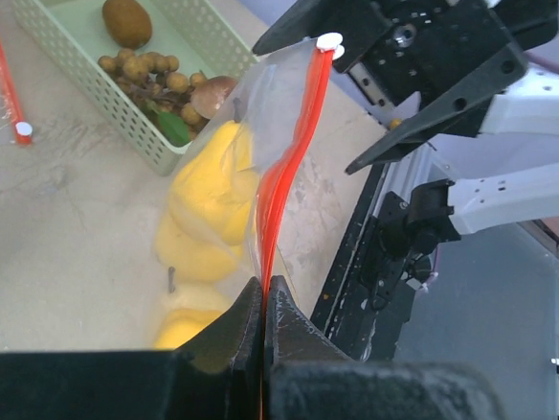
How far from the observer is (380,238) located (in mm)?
612

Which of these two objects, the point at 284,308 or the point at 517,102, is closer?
the point at 284,308

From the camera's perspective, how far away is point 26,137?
42.1 cm

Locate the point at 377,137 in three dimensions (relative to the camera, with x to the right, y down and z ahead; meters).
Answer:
(0.196, -0.144, 0.741)

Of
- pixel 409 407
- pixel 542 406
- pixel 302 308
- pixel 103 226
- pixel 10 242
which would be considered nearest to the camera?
pixel 409 407

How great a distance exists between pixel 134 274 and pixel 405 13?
1.212 ft

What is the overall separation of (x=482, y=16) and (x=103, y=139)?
422mm

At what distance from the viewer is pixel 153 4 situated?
58.3 cm

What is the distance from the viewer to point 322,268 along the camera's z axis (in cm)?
55.6

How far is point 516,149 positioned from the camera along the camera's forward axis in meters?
0.727

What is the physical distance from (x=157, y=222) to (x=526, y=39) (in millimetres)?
412

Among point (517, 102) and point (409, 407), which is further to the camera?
point (517, 102)

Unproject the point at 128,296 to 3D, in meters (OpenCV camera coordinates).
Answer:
(-0.168, 0.097, 0.415)

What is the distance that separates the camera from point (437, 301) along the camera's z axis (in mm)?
637

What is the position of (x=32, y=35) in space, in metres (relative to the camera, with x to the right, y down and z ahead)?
(-0.305, -0.214, 0.467)

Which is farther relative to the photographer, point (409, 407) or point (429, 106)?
point (429, 106)

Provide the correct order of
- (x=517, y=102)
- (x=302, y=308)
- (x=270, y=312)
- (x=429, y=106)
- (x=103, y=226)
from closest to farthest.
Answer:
(x=270, y=312) → (x=429, y=106) → (x=517, y=102) → (x=103, y=226) → (x=302, y=308)

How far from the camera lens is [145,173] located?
1.573 ft

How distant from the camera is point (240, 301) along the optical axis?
113 millimetres

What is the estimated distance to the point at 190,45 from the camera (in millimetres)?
588

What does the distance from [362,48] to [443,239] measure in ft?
1.138

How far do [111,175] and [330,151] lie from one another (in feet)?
1.193

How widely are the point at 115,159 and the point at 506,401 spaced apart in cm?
73.5
